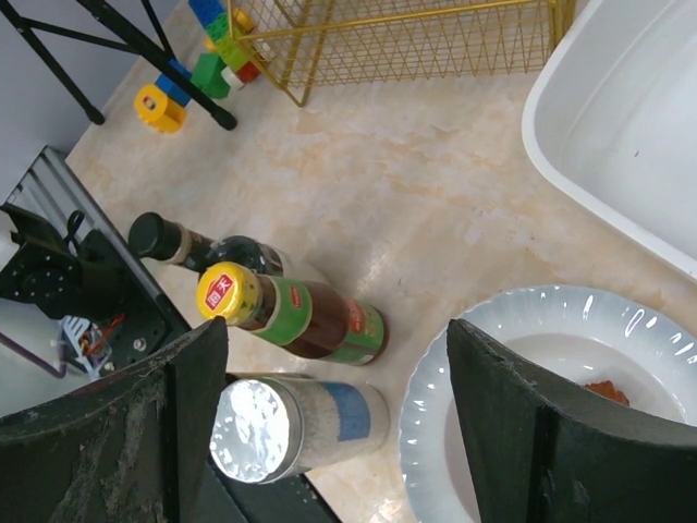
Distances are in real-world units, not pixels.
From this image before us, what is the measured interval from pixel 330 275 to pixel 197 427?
322mm

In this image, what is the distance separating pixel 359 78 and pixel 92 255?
38.1 centimetres

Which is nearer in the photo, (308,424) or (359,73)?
(308,424)

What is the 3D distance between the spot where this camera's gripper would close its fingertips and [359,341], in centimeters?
20.0

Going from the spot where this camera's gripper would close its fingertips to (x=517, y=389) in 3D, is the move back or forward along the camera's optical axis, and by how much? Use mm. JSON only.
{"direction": "back", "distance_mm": 59}

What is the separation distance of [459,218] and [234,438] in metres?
0.248

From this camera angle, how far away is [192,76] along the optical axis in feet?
1.795

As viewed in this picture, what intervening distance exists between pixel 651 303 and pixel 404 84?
0.941 ft

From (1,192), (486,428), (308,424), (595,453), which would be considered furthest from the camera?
(1,192)

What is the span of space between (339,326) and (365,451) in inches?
4.32

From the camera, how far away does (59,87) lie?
66.6 cm

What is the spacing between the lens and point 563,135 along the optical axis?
356 millimetres

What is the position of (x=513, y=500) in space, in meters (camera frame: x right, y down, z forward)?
(0.033, 0.047, 0.092)

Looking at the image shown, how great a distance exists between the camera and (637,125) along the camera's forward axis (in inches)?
13.91

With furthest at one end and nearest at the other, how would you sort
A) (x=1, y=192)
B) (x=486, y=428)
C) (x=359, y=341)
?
(x=1, y=192), (x=359, y=341), (x=486, y=428)

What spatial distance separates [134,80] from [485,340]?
0.683m

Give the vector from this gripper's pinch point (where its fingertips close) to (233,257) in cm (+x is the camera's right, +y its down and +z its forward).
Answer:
(-8.0, -2.4, 19.5)

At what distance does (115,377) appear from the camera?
0.314 ft

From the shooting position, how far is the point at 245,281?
0.788 ft

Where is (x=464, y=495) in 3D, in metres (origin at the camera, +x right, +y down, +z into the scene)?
(0.079, 0.158, 0.316)

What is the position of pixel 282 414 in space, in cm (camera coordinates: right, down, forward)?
(-3.6, 8.3, 25.5)

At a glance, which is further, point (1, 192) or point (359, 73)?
point (1, 192)

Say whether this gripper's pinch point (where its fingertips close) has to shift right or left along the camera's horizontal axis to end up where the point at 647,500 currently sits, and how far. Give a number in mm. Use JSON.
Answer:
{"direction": "right", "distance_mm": 39}

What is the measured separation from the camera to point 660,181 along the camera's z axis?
337 millimetres

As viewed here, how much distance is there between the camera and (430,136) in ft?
1.408

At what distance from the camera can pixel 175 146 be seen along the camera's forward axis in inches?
22.68

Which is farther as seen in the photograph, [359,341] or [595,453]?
[359,341]
